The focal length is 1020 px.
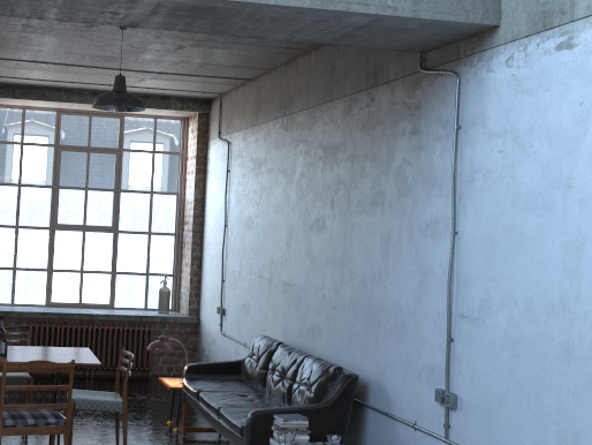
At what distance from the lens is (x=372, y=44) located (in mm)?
7186

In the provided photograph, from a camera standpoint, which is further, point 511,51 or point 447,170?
point 447,170

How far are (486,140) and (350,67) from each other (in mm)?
2633

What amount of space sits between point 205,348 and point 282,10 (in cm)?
834

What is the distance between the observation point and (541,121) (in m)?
5.94

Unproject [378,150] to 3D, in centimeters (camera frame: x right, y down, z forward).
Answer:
(65, -58, 826)

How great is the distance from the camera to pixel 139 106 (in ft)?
30.1

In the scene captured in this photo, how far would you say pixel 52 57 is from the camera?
1108 centimetres

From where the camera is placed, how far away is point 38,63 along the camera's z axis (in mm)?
11604

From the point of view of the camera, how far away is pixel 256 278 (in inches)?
456

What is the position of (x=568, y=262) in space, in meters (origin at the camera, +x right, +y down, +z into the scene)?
(1.44, 0.21, 5.64)

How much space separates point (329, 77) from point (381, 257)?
2.13 meters

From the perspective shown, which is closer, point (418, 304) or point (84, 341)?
point (418, 304)

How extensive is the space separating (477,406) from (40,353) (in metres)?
4.18

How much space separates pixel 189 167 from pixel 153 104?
118cm

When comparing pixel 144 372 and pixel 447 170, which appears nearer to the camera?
pixel 447 170

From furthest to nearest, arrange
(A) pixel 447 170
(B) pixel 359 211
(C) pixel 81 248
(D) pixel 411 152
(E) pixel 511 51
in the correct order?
(C) pixel 81 248, (B) pixel 359 211, (D) pixel 411 152, (A) pixel 447 170, (E) pixel 511 51

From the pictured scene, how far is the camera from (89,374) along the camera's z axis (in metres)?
13.9

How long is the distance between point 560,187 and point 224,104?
8.25 m

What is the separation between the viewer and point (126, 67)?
11.7 m

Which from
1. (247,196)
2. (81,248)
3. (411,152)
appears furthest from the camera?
(81,248)

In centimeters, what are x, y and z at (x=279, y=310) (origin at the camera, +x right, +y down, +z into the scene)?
(-18, 91, 1067)

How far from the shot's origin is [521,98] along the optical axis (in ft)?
20.2
